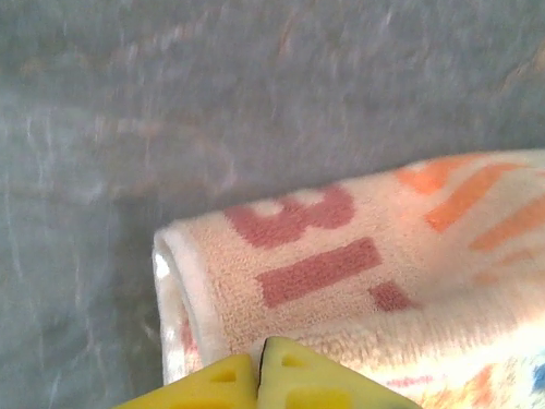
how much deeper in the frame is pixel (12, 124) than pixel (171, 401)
That's about 0.06 m.

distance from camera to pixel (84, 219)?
Roughly 0.13 m from the viewpoint.

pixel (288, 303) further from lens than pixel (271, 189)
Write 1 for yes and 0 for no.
0

